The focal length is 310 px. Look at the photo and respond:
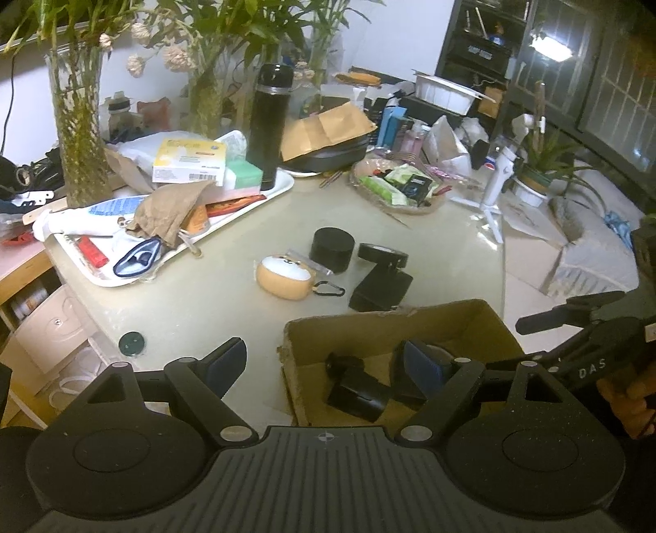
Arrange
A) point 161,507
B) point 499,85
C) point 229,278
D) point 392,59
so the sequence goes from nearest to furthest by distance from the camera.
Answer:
point 161,507 < point 229,278 < point 499,85 < point 392,59

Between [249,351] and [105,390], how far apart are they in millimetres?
237

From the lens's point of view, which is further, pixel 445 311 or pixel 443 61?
pixel 443 61

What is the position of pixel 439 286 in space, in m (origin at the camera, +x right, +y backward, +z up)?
(0.177, -0.448, -0.020)

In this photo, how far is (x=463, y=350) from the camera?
1.112ft

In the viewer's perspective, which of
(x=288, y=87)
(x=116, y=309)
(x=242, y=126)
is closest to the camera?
(x=116, y=309)

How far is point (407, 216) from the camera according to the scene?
600 millimetres

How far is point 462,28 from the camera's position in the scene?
0.981m

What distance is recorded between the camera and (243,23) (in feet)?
1.295

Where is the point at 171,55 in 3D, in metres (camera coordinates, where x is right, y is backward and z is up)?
(-0.135, -0.192, 0.191)

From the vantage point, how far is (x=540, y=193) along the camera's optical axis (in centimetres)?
142.2

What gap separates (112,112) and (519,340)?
5.306 ft

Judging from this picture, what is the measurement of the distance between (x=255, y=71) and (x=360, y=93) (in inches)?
12.09

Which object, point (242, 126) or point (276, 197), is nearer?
point (276, 197)

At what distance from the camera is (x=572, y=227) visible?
1231mm

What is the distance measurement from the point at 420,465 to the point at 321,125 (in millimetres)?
653

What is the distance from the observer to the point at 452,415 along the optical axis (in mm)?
63

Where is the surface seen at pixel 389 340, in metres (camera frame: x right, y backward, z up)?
(0.068, -0.310, -0.071)

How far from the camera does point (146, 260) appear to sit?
313 millimetres

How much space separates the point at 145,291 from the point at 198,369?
29.2 cm

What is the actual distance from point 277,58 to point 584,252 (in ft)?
4.943

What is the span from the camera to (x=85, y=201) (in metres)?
0.360
